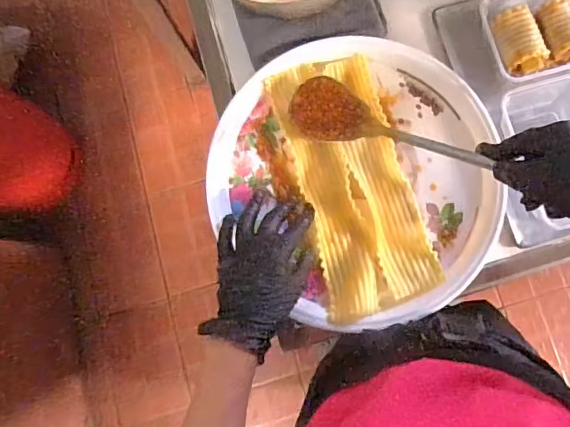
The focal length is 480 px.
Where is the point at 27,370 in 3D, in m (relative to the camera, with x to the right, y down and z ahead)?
(-0.561, 0.341, 1.188)

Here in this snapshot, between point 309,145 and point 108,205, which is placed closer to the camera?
point 309,145

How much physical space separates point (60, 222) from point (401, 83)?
3.783ft

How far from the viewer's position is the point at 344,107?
570mm

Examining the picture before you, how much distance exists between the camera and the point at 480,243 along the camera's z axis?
21.88 inches

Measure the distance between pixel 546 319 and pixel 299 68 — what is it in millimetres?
1127

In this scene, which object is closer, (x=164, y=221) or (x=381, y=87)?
(x=381, y=87)

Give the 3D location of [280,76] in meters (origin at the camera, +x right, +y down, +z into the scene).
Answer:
(-0.002, -0.174, 0.600)

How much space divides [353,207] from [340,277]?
8.5 cm

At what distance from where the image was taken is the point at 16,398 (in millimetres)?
1142

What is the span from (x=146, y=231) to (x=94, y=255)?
0.492 ft

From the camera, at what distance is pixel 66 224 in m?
1.446

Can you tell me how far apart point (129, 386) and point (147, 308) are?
0.672ft

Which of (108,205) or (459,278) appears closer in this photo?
(459,278)

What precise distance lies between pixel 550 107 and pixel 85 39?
1457mm

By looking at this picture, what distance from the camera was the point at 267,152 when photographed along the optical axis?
0.607m

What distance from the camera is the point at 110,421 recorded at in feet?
4.605

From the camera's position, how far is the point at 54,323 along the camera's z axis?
51.57 inches

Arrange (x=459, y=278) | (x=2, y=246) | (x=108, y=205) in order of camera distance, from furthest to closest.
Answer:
1. (x=108, y=205)
2. (x=2, y=246)
3. (x=459, y=278)

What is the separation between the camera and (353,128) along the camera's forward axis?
1.879 feet

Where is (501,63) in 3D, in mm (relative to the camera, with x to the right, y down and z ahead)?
(264, -183, 547)

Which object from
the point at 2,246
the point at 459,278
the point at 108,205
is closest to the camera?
the point at 459,278

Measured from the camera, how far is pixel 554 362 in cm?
131.4
